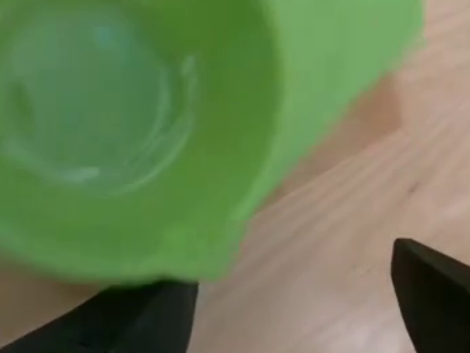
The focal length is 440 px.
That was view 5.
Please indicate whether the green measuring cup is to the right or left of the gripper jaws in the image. left
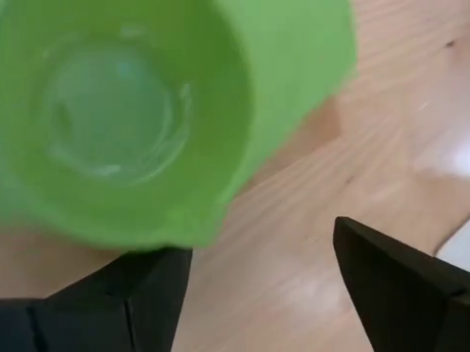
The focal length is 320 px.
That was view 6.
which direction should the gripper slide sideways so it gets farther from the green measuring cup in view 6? right
